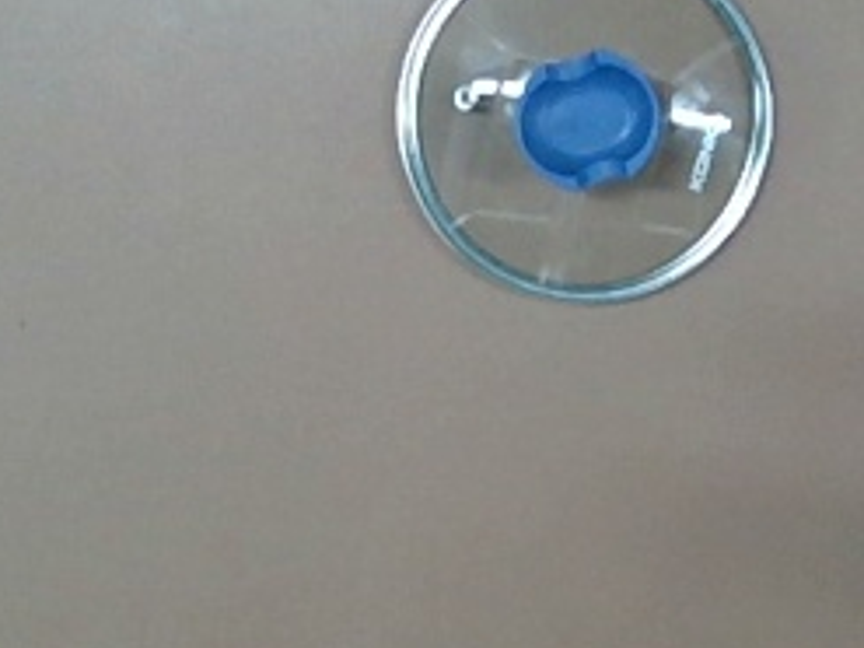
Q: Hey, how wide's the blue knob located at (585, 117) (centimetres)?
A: 6.3
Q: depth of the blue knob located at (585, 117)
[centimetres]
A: 58.3
